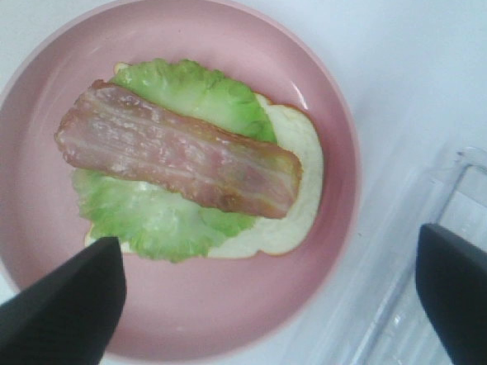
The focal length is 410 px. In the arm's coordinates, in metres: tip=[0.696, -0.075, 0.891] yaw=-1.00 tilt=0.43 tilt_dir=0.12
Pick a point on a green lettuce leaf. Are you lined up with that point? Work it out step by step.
Green lettuce leaf: at (162, 225)
Spot straight below the gripper: (218, 210)
Offset right in the picture ≈ -0.031 m
Offset up in the picture ≈ -0.007 m
Picture right, in the arm's axes = (cos(yaw), sin(yaw)) = (cos(-1.00), sin(-1.00)) = (0.540, -0.841)
Picture up, in the arm's axes = (-sin(yaw), cos(yaw)) = (0.841, 0.540)
Move = offset right × picture right + offset up × picture up = -0.031 × (0.540, -0.841) + (-0.007) × (0.841, 0.540) = (-0.023, 0.022) m
Goal = tip + move = (0.696, -0.075) + (-0.023, 0.022) = (0.673, -0.053) m
Distance to move = √((-0.023)² + 0.022²) = 0.032 m
Lined up (within 0.02 m)? 0.032 ≥ 0.02, so no
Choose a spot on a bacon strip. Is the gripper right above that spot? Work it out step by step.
Bacon strip: at (116, 134)
Spot straight below the gripper: (218, 210)
Offset right in the picture ≈ -0.056 m
Offset up in the picture ≈ 0.043 m
Picture right, in the arm's axes = (cos(yaw), sin(yaw)) = (cos(-1.00), sin(-1.00)) = (0.540, -0.841)
Picture up, in the arm's axes = (-sin(yaw), cos(yaw)) = (0.841, 0.540)
Move = offset right × picture right + offset up × picture up = -0.056 × (0.540, -0.841) + 0.043 × (0.841, 0.540) = (0.006, 0.070) m
Goal = tip + move = (0.696, -0.075) + (0.006, 0.070) = (0.702, -0.005) m
Distance to move = √(0.006² + 0.070²) = 0.070 m
Lined up (within 0.02 m)? 0.070 ≥ 0.02, so no
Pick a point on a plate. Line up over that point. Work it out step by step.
Plate: at (195, 307)
Spot straight below the gripper: (218, 210)
Offset right in the picture ≈ -0.010 m
Offset up in the picture ≈ -0.062 m
Picture right, in the arm's axes = (cos(yaw), sin(yaw)) = (cos(-1.00), sin(-1.00)) = (0.540, -0.841)
Picture up, in the arm's axes = (-sin(yaw), cos(yaw)) = (0.841, 0.540)
Move = offset right × picture right + offset up × picture up = -0.010 × (0.540, -0.841) + (-0.062) × (0.841, 0.540) = (-0.058, -0.025) m
Goal = tip + move = (0.696, -0.075) + (-0.058, -0.025) = (0.638, -0.100) m
Distance to move = √((-0.058)² + (-0.025)²) = 0.063 m
Lined up before moving (within 0.02 m)? 0.063 ≥ 0.02, so no
